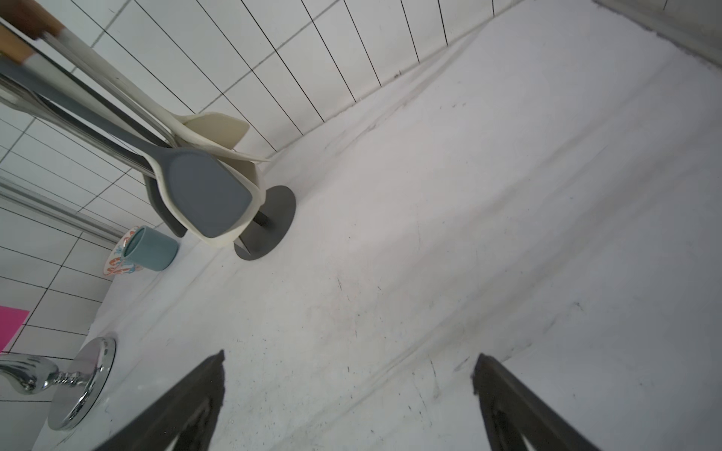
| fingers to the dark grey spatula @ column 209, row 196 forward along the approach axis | 213 mm |
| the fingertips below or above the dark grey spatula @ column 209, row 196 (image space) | below |
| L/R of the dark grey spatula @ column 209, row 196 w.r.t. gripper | left |
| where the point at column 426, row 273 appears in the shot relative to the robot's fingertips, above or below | above |
